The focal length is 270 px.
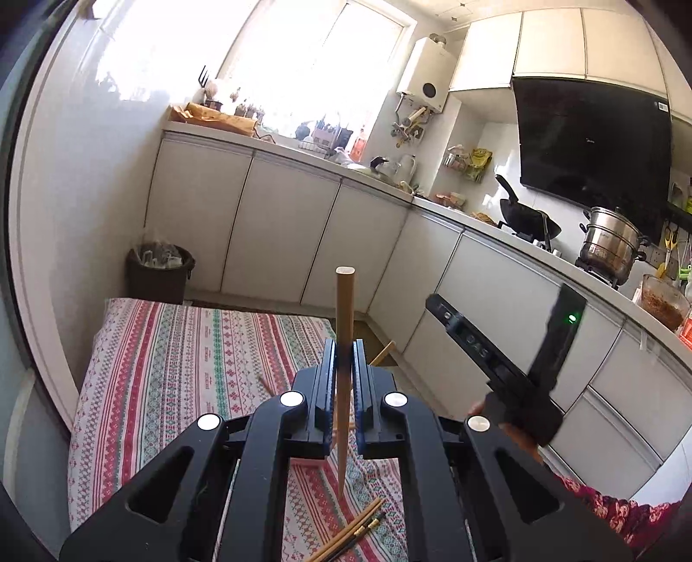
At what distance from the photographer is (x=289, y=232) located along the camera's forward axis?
1.141m

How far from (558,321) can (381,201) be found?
116.4 centimetres

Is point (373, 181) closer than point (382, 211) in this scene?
Yes

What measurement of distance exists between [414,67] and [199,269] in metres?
1.760

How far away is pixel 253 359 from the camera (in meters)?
0.532

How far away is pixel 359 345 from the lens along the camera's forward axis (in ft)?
0.379

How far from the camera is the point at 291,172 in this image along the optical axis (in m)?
1.021

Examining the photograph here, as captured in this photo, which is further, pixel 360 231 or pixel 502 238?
pixel 360 231

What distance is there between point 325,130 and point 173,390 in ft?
5.162

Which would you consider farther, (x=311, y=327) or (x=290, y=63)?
(x=290, y=63)

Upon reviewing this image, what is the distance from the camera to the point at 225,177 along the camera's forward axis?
3.043ft

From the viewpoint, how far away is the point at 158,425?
0.958 ft

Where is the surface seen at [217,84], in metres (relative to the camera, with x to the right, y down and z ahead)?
(-0.731, -1.129, 1.075)

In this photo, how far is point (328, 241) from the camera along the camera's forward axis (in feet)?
4.043

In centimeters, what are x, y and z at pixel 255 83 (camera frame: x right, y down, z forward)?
(-57.1, -126.6, 126.9)

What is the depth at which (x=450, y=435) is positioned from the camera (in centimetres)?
6.5

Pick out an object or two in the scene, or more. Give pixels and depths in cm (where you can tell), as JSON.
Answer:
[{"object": "steel pot", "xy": [610, 251]}, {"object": "wok", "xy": [528, 221], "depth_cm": 89.8}, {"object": "wooden chopstick", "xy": [345, 303], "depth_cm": 10.3}, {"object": "dark waste bin", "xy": [160, 273], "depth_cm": 73.5}, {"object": "striped tablecloth", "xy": [173, 368], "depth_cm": 40.6}]

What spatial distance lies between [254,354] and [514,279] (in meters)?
0.818
